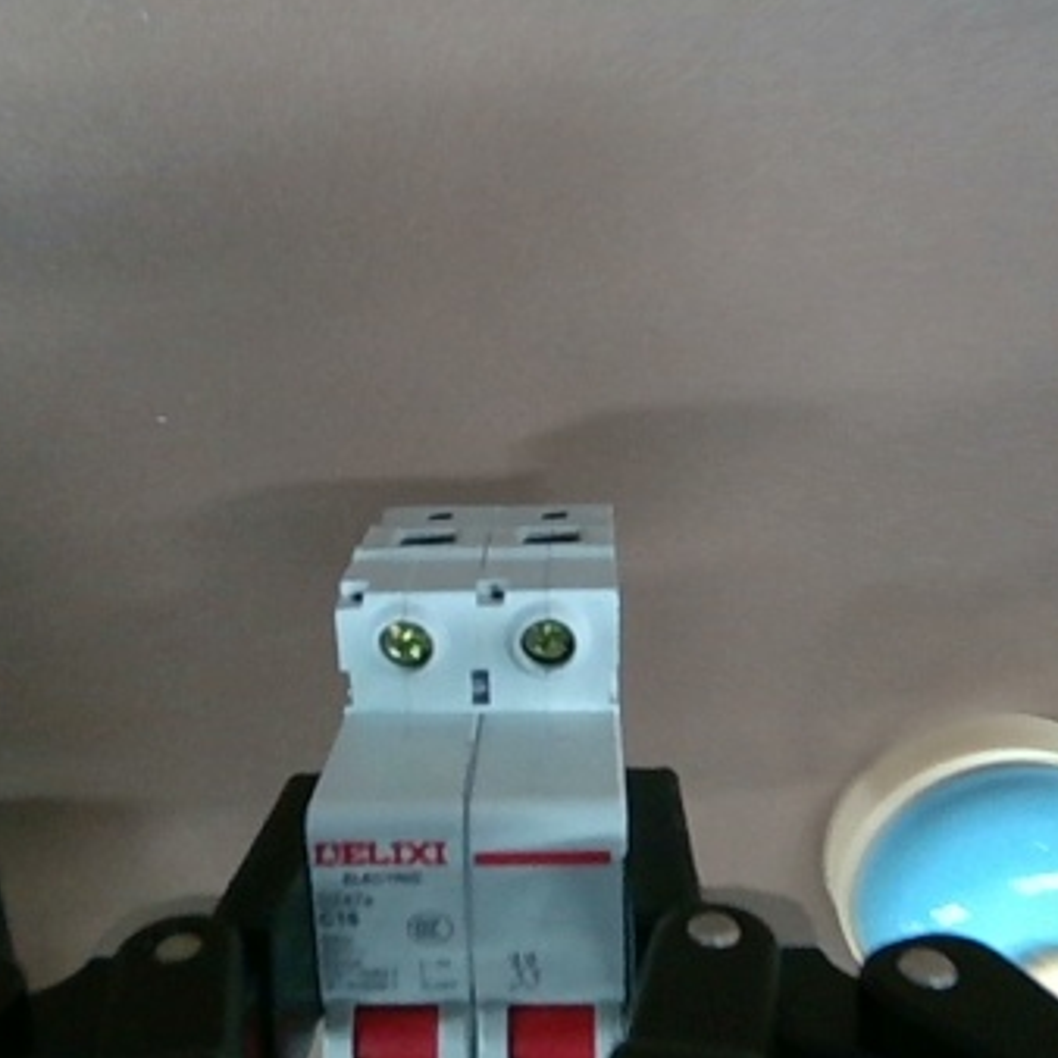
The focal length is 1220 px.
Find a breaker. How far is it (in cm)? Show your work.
Position in the image: (471, 796)
Edges: (308, 825), (624, 818)
Span in pixels = √((624 - 308)² + (825 - 818)²) = 316 px
True span ≈ 3.6 cm
Distance from the camera = focal length × true span / span in pixels = 1220 × 3.6 / 316 = 13.9 cm
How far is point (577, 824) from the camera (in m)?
0.14
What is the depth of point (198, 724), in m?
0.24
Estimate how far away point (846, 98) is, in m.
0.20
